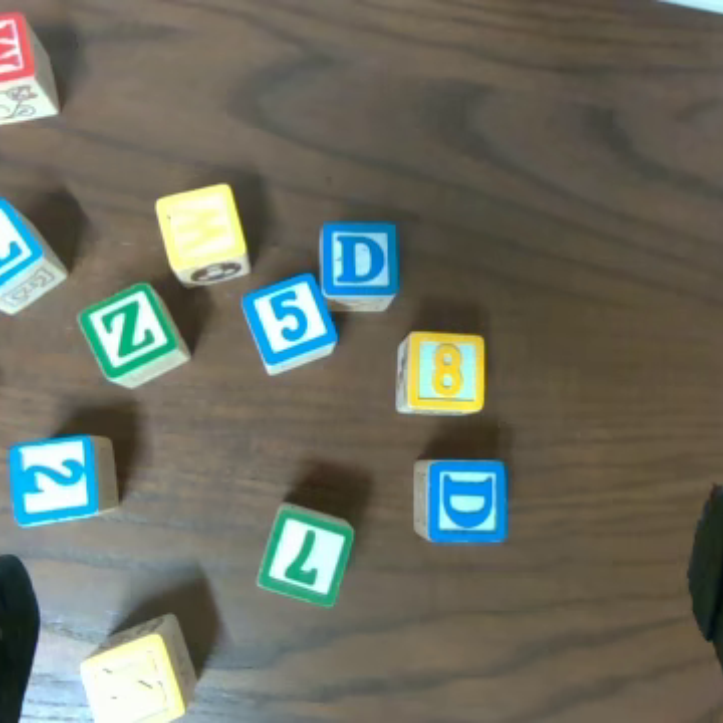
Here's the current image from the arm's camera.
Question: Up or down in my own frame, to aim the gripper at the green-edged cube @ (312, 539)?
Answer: It's down.

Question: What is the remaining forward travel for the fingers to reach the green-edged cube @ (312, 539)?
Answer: The green-edged cube @ (312, 539) is 12.3 centimetres ahead.

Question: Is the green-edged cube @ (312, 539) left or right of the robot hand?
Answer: That's left.

